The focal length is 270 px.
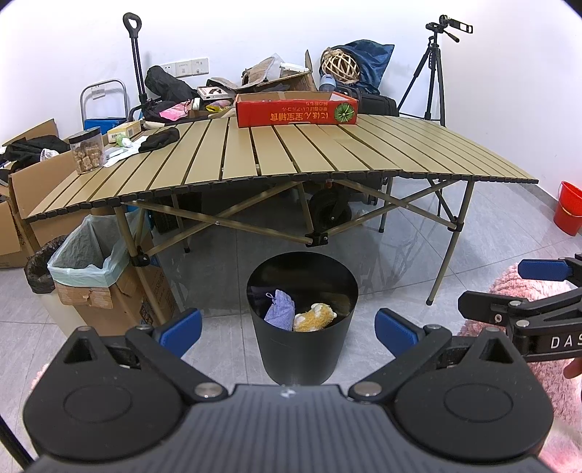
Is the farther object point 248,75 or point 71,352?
point 248,75

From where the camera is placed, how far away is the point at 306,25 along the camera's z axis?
3.557ft

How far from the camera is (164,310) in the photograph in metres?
0.729

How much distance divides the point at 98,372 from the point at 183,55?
4.955 feet

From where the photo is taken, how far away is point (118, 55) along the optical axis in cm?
96.1

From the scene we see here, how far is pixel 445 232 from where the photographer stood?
1.143 meters

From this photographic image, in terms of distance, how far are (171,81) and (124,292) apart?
106.3cm

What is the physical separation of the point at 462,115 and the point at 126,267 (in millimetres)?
2850

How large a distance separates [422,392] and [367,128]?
2.433 ft

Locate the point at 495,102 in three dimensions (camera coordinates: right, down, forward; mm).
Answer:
(1806, -1237, 1620)

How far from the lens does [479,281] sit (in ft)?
2.875

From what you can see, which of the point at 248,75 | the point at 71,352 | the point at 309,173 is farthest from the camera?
the point at 248,75

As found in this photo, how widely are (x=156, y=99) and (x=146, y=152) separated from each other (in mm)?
822

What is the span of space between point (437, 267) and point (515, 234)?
0.725 m

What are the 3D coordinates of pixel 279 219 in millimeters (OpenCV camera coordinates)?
(-48, -111, 1241)

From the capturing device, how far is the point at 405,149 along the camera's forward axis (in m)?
0.537

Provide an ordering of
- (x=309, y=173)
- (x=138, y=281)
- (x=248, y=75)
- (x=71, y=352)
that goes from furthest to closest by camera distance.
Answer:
(x=248, y=75) > (x=138, y=281) > (x=309, y=173) > (x=71, y=352)

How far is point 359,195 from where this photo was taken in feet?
4.549

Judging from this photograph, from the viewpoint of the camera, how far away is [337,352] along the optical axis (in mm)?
553

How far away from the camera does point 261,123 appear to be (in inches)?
26.31

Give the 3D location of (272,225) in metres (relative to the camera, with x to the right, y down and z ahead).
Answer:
(-0.076, -0.080, 1.196)

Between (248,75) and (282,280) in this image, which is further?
(248,75)

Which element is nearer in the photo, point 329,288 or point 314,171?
point 314,171
